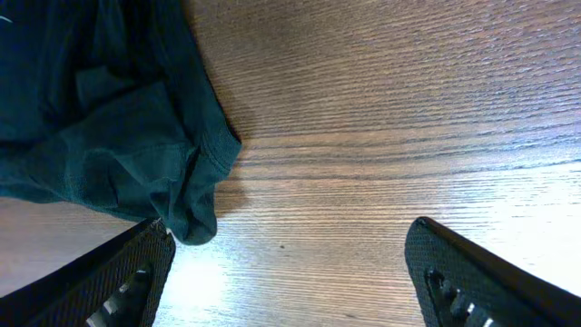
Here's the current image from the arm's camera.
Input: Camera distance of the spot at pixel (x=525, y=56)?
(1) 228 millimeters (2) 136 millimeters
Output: 2
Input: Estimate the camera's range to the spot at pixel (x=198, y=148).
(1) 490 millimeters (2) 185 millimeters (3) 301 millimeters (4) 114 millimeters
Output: 2
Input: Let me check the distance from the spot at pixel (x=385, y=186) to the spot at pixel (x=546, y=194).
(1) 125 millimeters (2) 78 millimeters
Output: 2
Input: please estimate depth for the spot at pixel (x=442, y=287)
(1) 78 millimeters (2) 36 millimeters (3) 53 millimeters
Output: 1
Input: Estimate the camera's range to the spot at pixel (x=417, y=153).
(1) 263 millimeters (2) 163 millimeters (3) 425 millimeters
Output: 2
